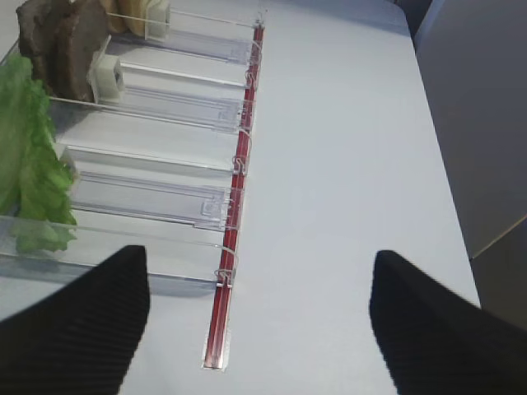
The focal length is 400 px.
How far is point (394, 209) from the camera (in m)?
0.361
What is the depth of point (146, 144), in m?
0.360
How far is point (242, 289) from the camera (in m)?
0.295
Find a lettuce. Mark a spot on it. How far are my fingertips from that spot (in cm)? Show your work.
Where the fingertips would meet: at (264, 267), depth: about 12.2 cm
Lettuce: at (35, 180), depth: about 25.2 cm
Ahead = object depth - fingertip depth = 25.2 - 12.2 = 13.0 cm
Right of the fingertips: about -14.2 cm
Down from the fingertips: about -2.8 cm
Total distance = sqrt(ahead^2 + right^2 + down^2) = sqrt(13.0^2 + (-14.2)^2 + (-2.8)^2) = 19.5 cm
